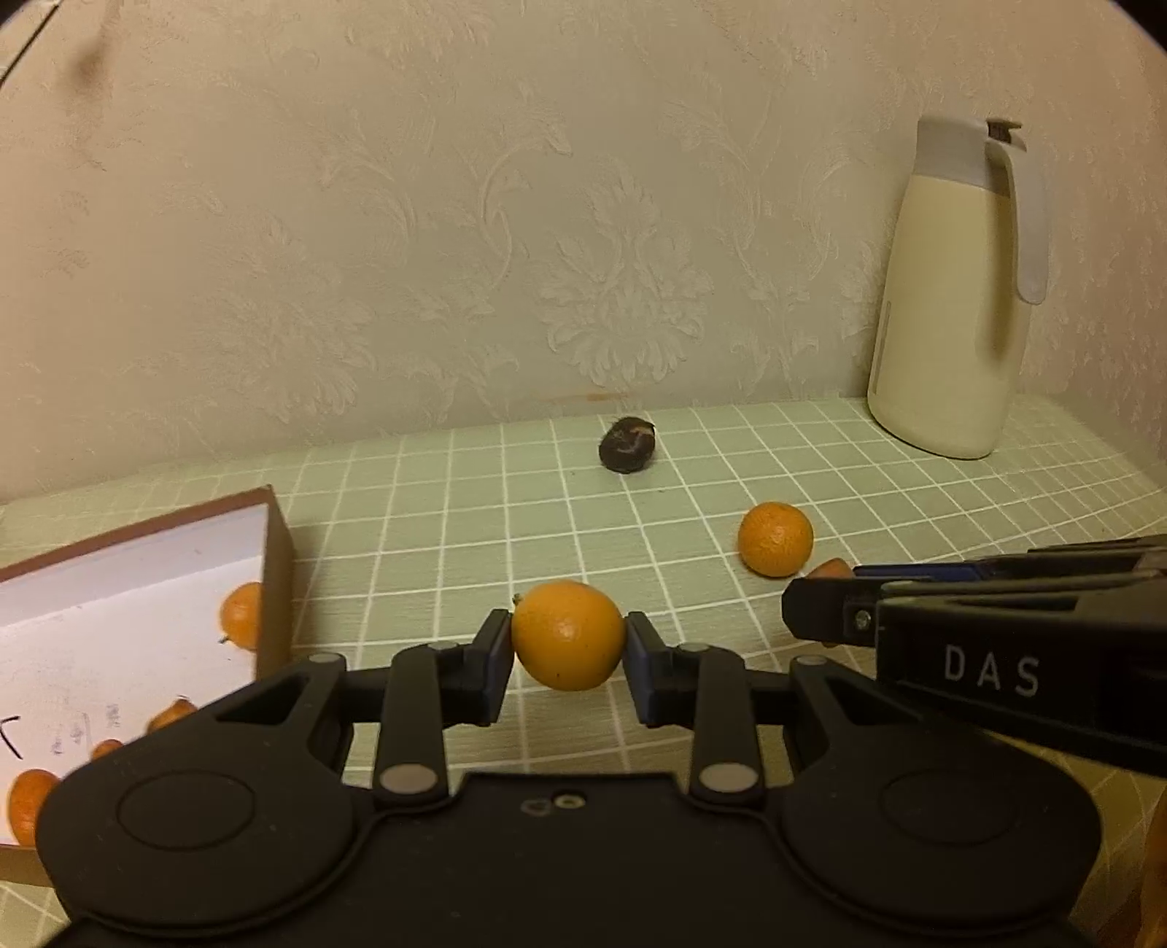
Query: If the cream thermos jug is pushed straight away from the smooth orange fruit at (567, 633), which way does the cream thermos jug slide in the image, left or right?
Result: right
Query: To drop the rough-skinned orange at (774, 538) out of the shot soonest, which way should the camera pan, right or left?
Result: left
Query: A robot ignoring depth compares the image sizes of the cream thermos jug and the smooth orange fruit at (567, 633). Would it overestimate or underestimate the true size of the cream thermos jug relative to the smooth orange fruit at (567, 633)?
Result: underestimate
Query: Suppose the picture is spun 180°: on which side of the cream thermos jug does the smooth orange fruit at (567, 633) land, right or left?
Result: right
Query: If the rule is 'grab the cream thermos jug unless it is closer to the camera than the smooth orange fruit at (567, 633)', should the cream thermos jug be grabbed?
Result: yes
